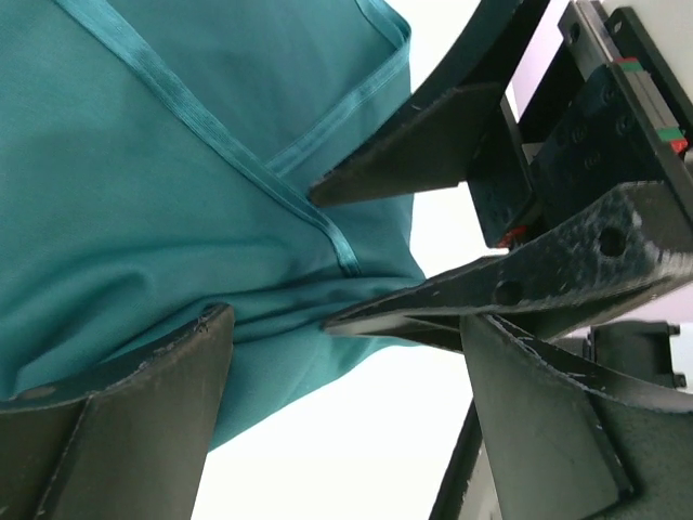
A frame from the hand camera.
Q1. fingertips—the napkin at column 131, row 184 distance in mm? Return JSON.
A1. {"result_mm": 81}

